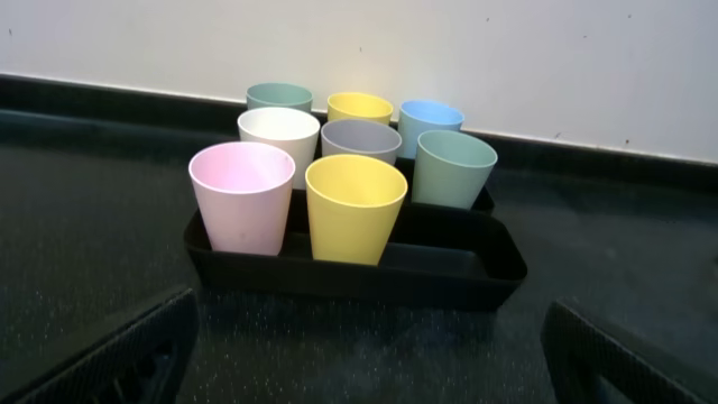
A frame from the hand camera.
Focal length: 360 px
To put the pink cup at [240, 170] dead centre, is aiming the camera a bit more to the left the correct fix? yes
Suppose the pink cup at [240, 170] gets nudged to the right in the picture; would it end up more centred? yes
